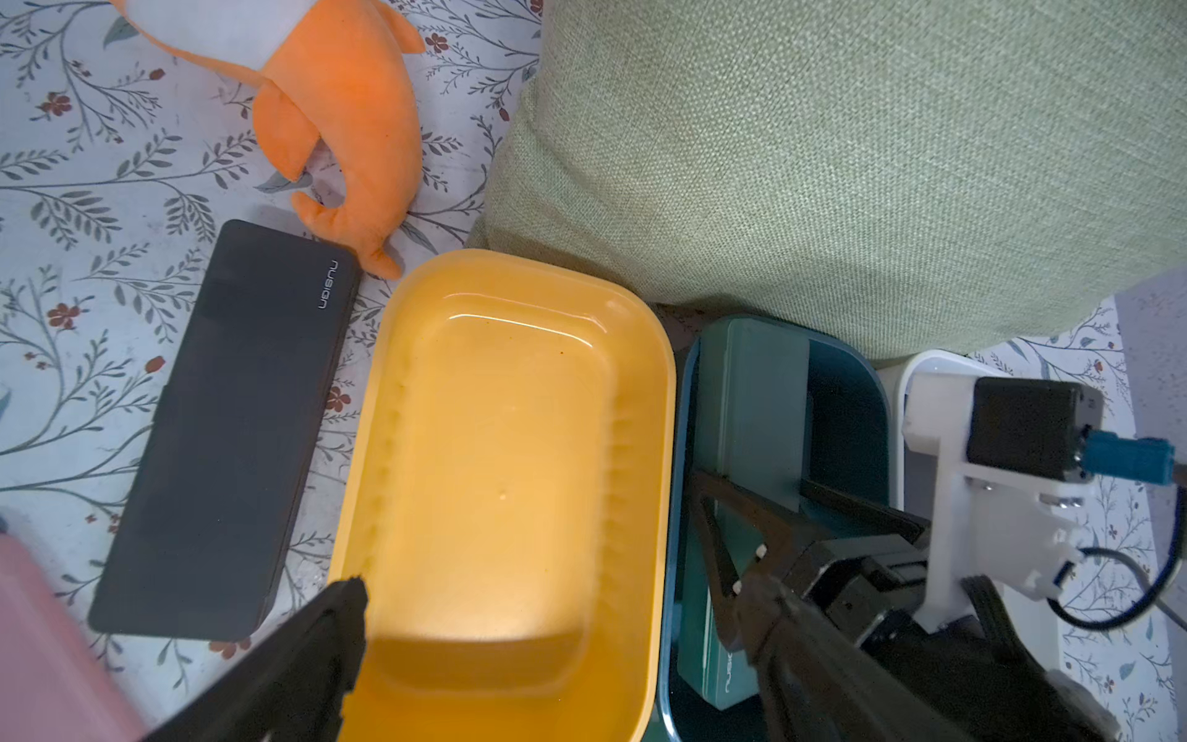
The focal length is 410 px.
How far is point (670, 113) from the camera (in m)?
0.171
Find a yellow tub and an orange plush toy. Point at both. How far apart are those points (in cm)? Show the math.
Yellow tub: at (656, 450), depth ≈ 23.6 cm
Orange plush toy: at (347, 116), depth ≈ 22.1 cm
Gap in the image plane ≈ 23.9 cm
Depth gap = 23.6 - 22.1 = 1.5 cm
Total distance = √(gap in the image plane² + depth gap²) = √(23.9² + 1.5²) = 23.9 cm
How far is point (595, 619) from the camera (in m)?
0.263
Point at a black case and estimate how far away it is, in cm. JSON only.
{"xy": [224, 436], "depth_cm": 21.6}
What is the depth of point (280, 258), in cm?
23.2
